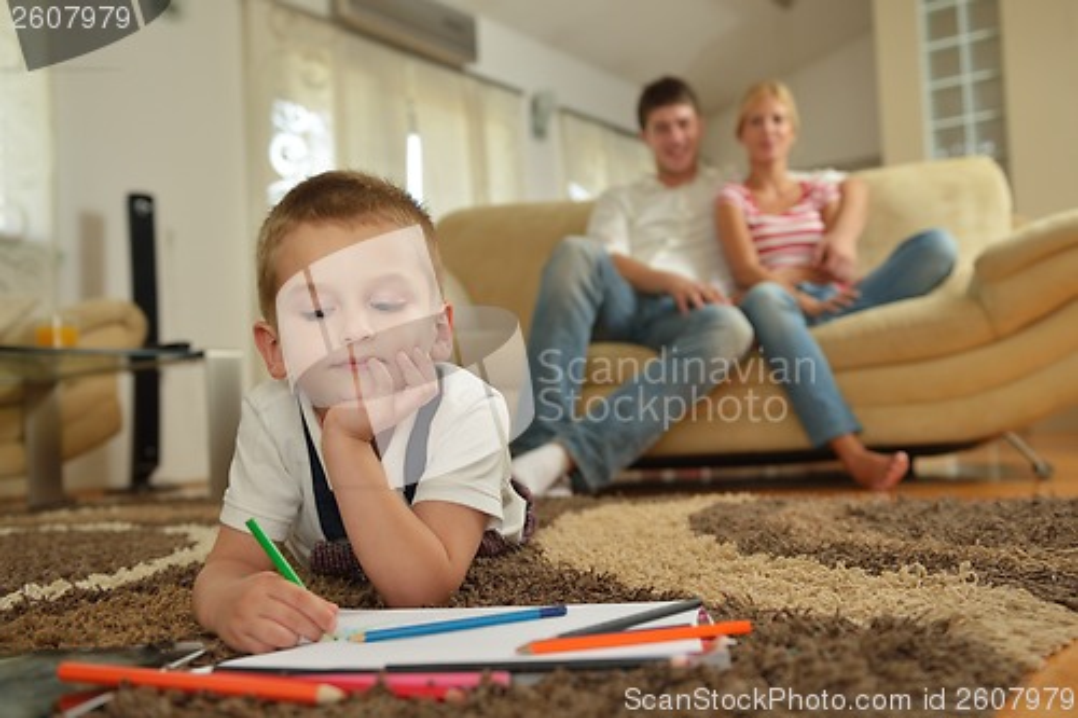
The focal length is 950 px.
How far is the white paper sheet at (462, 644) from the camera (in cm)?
47.0
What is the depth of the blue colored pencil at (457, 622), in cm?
51.1
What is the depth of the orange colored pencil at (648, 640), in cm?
45.1
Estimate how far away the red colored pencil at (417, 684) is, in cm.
42.2
